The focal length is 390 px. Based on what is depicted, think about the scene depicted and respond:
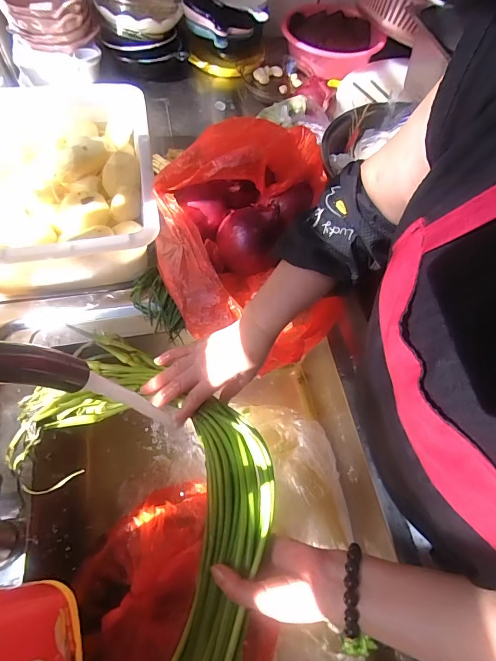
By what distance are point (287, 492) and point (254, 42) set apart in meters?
0.947

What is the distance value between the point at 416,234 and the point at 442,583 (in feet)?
0.927

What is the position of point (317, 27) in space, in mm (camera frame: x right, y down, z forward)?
(151, -663, 841)

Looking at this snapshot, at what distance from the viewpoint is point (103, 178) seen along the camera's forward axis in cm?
58.2

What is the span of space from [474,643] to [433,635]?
2.7 cm

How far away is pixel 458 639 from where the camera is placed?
0.959 feet

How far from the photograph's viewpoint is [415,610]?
1.024 feet

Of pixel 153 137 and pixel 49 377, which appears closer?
pixel 49 377

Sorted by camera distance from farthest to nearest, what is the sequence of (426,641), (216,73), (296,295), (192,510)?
(216,73), (192,510), (296,295), (426,641)

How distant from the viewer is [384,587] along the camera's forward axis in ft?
1.087

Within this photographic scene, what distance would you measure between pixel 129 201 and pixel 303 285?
297 mm

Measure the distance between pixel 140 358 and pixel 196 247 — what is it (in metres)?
0.166

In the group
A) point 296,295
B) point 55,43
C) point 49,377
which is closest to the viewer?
point 49,377

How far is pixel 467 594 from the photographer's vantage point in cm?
30.5

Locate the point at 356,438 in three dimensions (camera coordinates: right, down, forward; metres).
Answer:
(0.146, 0.147, 0.525)

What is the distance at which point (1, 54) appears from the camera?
0.714 meters

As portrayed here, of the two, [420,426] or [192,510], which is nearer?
[420,426]

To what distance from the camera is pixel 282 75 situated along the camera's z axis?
869 mm

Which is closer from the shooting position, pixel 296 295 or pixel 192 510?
pixel 296 295

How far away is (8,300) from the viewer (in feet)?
1.892

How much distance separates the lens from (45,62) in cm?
75.5

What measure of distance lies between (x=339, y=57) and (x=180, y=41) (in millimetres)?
337

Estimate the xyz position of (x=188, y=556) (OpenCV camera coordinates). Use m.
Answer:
(-0.077, 0.290, 0.497)
